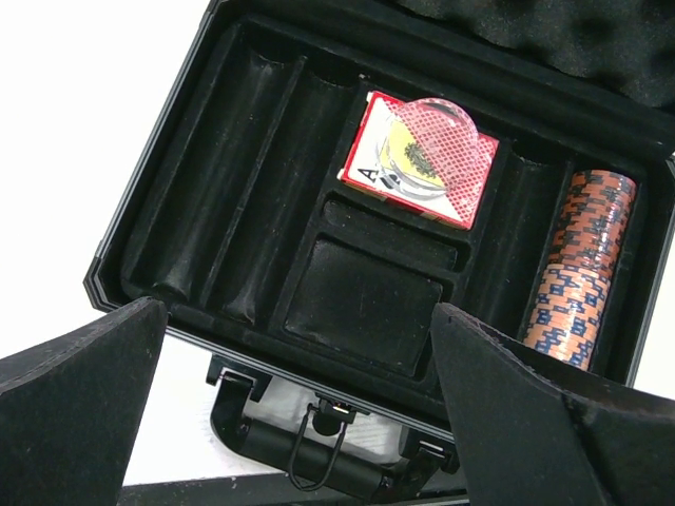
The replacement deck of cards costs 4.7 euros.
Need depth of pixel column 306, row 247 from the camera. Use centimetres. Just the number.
28.8
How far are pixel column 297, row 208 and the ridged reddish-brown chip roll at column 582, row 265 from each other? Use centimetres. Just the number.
18.3
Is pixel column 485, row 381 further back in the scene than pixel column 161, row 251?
No
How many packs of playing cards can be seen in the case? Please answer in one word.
One
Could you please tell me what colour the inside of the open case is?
The inside of the case is black.
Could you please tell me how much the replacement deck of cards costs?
4.7 euros
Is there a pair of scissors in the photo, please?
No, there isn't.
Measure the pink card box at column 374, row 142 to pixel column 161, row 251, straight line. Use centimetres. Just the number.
15.3
